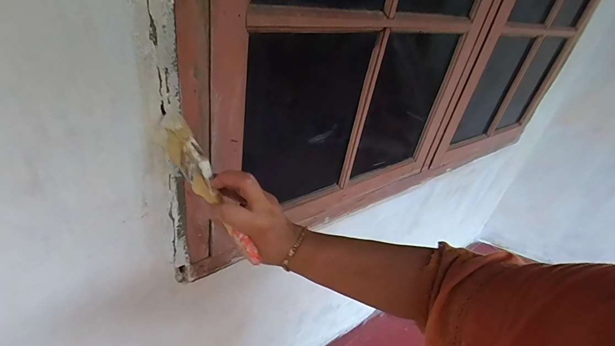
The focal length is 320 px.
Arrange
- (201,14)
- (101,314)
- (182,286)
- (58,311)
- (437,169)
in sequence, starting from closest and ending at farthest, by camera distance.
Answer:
(201,14) → (58,311) → (101,314) → (182,286) → (437,169)

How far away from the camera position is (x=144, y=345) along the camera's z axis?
2.039 ft

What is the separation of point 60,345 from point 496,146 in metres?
1.517

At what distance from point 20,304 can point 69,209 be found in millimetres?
158

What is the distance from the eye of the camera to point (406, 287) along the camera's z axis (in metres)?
0.400

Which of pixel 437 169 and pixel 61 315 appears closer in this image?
pixel 61 315

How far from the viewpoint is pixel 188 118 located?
1.380 feet

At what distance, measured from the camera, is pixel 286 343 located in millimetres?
1081

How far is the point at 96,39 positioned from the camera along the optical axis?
1.054 feet

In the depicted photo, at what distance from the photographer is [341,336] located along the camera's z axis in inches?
50.16

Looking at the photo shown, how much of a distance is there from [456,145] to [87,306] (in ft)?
3.424

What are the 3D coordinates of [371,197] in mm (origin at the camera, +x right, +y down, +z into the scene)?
(168, 65, 853)

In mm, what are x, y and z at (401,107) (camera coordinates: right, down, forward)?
(204, -142, 702)

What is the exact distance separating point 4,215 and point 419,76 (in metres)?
0.703

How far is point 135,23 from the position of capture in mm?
334

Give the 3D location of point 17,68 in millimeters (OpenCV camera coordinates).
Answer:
(-265, -96, 296)

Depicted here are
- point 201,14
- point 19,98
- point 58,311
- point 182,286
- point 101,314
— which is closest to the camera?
point 19,98

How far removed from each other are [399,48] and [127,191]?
51.5cm

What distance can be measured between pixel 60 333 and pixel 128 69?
42.6cm

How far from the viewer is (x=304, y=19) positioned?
443 mm

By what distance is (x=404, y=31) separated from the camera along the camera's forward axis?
594 millimetres

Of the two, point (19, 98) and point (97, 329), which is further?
point (97, 329)
